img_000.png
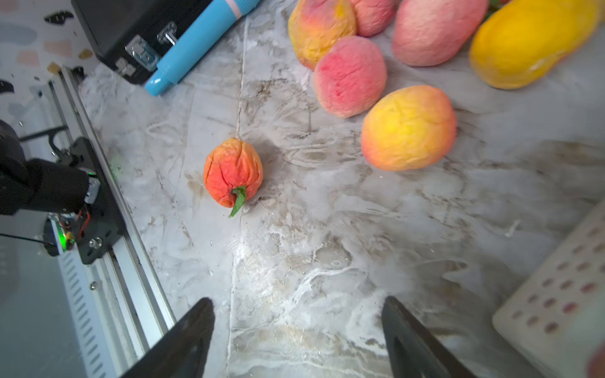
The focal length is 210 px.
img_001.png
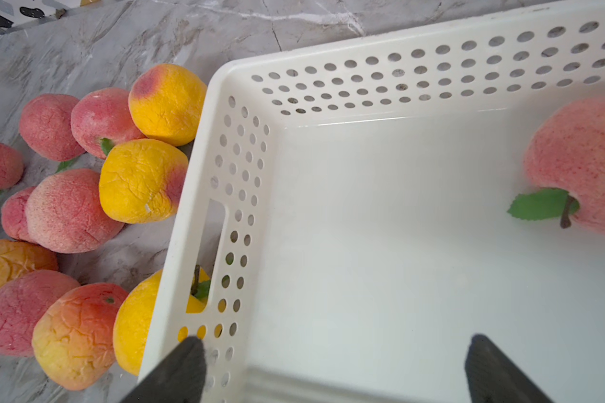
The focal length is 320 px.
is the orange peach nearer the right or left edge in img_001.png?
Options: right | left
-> left
